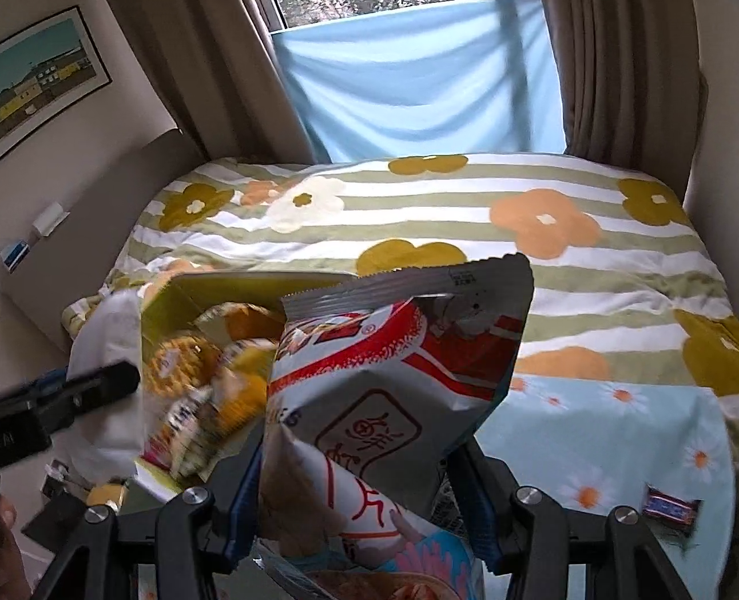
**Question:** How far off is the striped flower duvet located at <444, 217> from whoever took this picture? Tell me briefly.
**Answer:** About 35.3in from the camera.

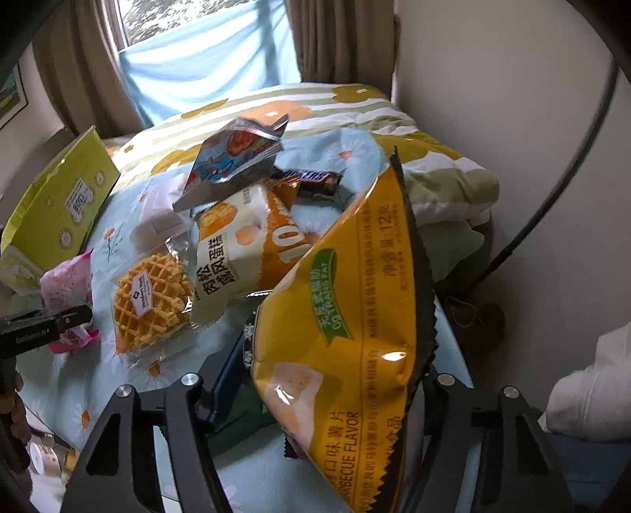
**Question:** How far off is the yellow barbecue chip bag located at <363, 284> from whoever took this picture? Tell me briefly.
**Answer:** About 2.9in from the camera.

